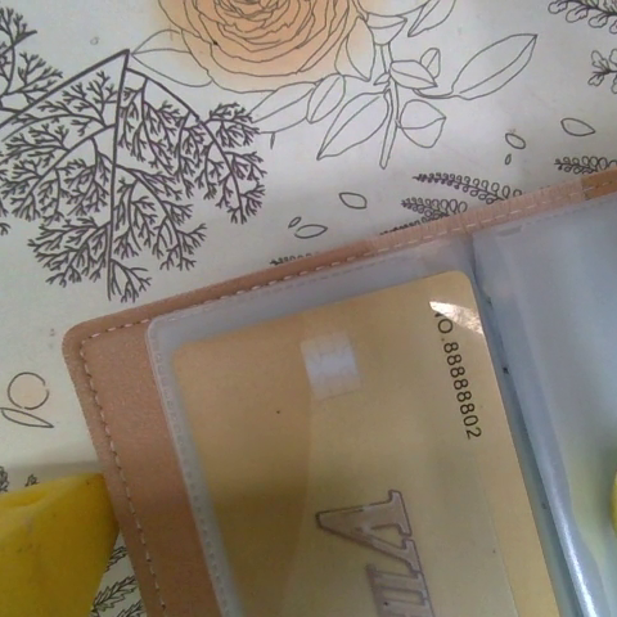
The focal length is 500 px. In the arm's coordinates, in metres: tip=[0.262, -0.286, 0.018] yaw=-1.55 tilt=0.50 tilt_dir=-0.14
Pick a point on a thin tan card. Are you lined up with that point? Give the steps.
Thin tan card: at (360, 463)
Where the gripper would land: (361, 492)
Gap right in the image ≈ -0.001 m
Gap up in the image ≈ 0.007 m
Image right, in the arm's axes = (cos(yaw), sin(yaw)) = (cos(-1.55), sin(-1.55)) = (0.021, -1.000)
Image up, in the arm's axes = (-sin(yaw), cos(yaw)) = (1.000, 0.021)
Move = gap right · image right + gap up · image up = -0.001 · (0.021, -1.000) + 0.007 · (1.000, 0.021) = (0.007, 0.001) m
Goal = tip + move = (0.262, -0.286) + (0.007, 0.001) = (0.269, -0.285) m
Length of the move = √(0.007² + 0.001²) = 0.007 m
Lined up (within 0.02 m)? 0.007 < 0.02, so yes
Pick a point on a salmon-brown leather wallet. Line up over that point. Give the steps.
Salmon-brown leather wallet: at (129, 437)
Where the gripper would land: (361, 492)
Gap right in the image ≈ -0.042 m
Gap up in the image ≈ 0.012 m
Image right, in the arm's axes = (cos(yaw), sin(yaw)) = (cos(-1.55), sin(-1.55)) = (0.021, -1.000)
Image up, in the arm's axes = (-sin(yaw), cos(yaw)) = (1.000, 0.021)
Move = gap right · image right + gap up · image up = -0.042 · (0.021, -1.000) + 0.012 · (1.000, 0.021) = (0.011, 0.042) m
Goal = tip + move = (0.262, -0.286) + (0.011, 0.042) = (0.273, -0.244) m
Length of the move = √(0.011² + 0.042²) = 0.043 m
Lined up before the move (within 0.02 m)? 0.043 ≥ 0.02, so no
